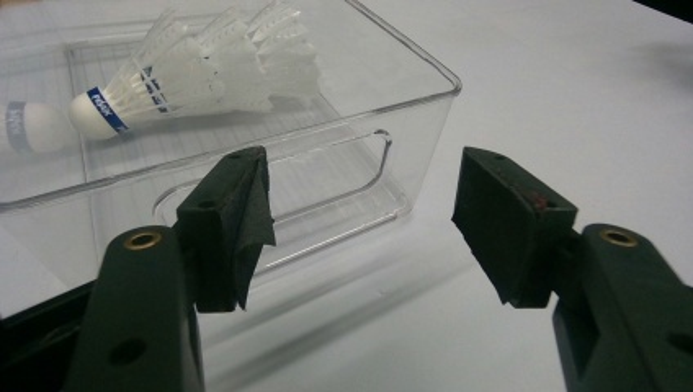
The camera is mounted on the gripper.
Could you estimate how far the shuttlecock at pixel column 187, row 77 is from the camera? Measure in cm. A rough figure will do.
20 cm
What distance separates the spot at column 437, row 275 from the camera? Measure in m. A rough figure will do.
0.18 m
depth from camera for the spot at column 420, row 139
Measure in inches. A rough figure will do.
6 in
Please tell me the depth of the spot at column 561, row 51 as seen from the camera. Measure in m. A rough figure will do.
0.37 m
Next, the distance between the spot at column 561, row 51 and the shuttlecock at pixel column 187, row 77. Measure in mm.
364 mm
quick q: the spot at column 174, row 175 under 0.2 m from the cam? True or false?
true
